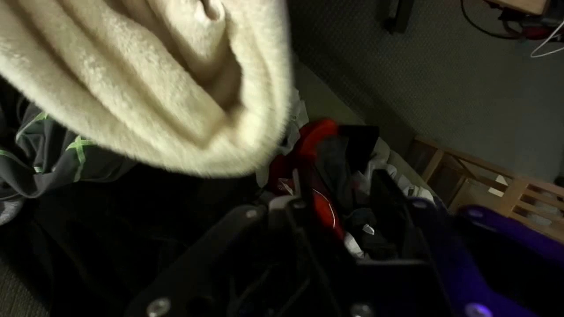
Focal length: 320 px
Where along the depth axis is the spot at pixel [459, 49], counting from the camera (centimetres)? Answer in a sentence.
In camera coordinates, the spot at pixel [459, 49] has a depth of 180.7 centimetres.
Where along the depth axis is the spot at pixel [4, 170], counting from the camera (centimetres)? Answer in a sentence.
In camera coordinates, the spot at pixel [4, 170] has a depth of 37.7 centimetres.
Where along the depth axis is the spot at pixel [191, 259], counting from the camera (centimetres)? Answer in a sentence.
In camera coordinates, the spot at pixel [191, 259] has a depth of 9.5 centimetres.
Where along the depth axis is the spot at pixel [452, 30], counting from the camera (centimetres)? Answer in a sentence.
In camera coordinates, the spot at pixel [452, 30] has a depth of 172.4 centimetres.
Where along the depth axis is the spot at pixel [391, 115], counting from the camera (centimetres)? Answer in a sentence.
In camera coordinates, the spot at pixel [391, 115] has a depth of 175.7 centimetres.
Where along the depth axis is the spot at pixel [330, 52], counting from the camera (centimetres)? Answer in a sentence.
In camera coordinates, the spot at pixel [330, 52] has a depth of 140.1 centimetres.
